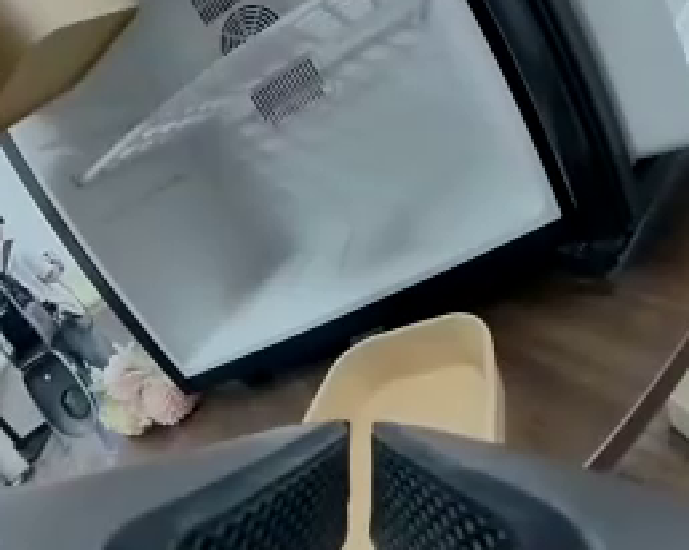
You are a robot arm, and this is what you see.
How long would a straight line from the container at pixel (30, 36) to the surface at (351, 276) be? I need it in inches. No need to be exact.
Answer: roughly 12 in
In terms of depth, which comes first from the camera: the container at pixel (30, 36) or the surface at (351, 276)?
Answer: the container at pixel (30, 36)
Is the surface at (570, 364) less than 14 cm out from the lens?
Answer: no
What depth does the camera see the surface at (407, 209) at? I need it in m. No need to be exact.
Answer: roughly 0.43 m
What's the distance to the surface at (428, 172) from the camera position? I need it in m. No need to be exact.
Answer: roughly 0.46 m
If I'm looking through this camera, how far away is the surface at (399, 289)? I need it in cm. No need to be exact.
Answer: roughly 32 cm
